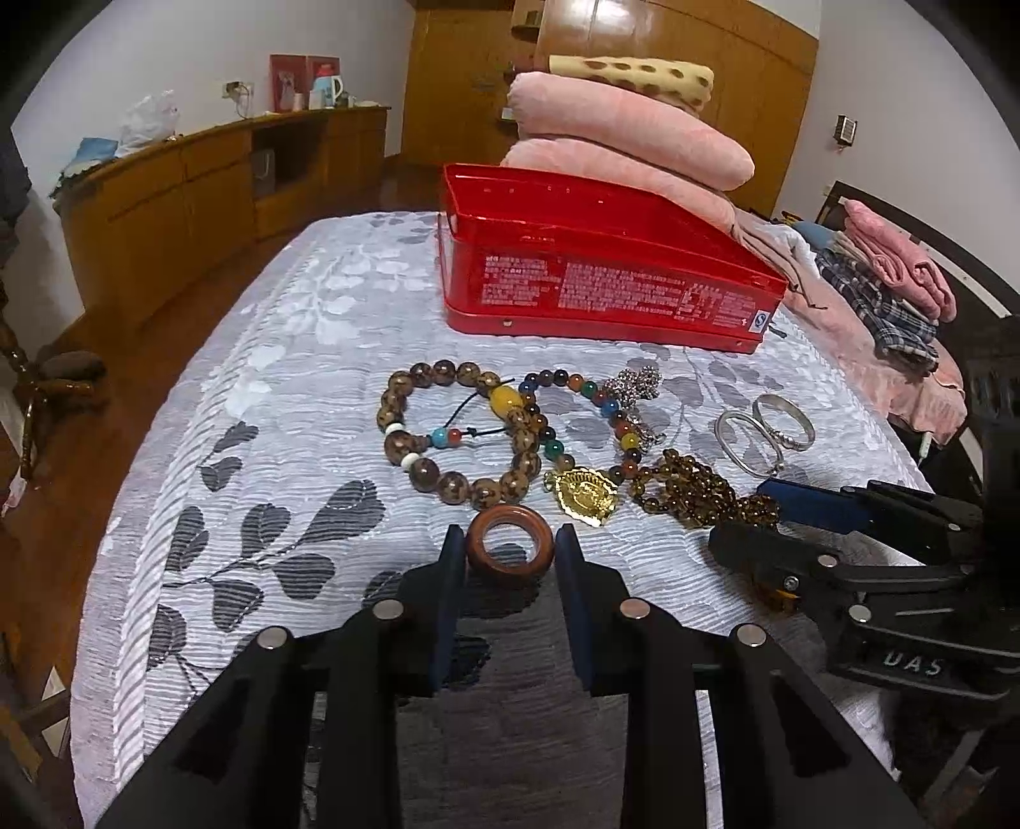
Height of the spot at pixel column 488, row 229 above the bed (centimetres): 6.2
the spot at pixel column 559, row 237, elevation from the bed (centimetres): 6.2
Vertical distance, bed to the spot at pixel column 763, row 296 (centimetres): 5.0
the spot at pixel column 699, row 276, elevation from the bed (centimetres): 5.3
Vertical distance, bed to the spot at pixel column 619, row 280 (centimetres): 4.1
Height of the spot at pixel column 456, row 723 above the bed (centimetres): 0.0
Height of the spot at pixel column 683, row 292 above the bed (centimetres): 3.9
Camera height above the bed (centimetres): 12.0
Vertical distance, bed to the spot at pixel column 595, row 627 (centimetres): 4.1
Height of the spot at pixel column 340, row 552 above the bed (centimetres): 0.0
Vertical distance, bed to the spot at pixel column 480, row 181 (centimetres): 4.8
